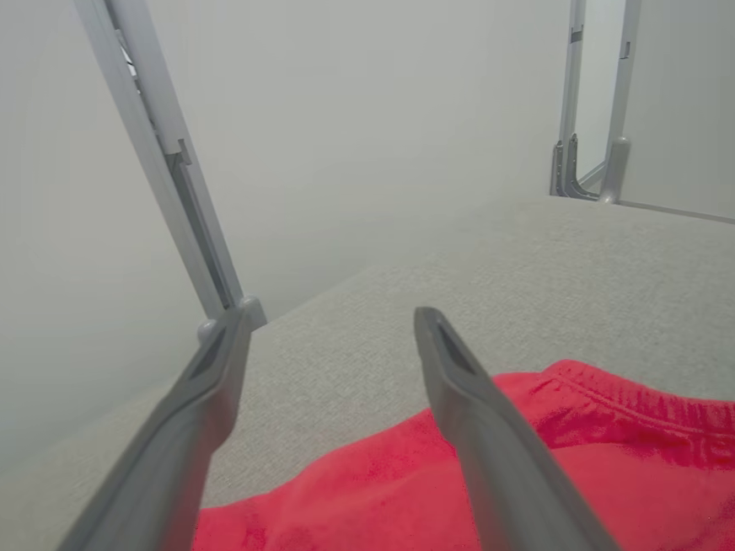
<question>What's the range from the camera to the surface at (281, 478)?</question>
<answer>That's 22.9 cm.</answer>
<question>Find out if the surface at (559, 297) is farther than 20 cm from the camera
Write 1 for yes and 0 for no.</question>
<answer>1</answer>
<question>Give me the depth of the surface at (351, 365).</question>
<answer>30.8 cm.</answer>
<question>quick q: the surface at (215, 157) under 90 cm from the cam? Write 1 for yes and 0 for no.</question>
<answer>1</answer>
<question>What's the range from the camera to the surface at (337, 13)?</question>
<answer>The camera is 61.6 cm from the surface at (337, 13).</answer>
